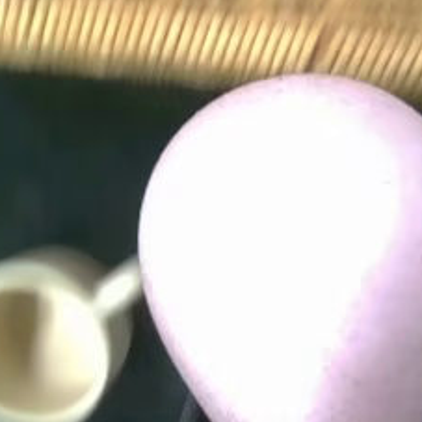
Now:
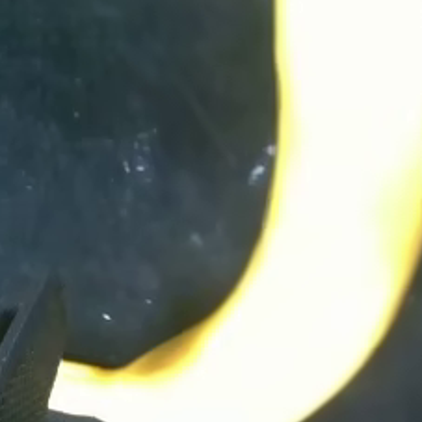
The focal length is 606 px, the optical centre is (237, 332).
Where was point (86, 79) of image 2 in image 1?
out of view
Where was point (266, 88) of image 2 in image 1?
out of view
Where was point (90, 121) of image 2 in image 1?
out of view
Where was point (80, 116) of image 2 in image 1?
out of view
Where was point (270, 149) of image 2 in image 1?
out of view
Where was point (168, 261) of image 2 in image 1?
out of view
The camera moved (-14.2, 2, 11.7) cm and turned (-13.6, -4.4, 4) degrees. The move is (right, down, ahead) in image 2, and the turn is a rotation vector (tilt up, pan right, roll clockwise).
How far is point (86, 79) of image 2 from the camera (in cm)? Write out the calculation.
In image 1: out of view, so can't triangulate
Depth by eye ~ 13.2 cm
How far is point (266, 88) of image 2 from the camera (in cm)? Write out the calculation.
In image 1: out of view, so can't triangulate
Depth by eye ~ 13.1 cm
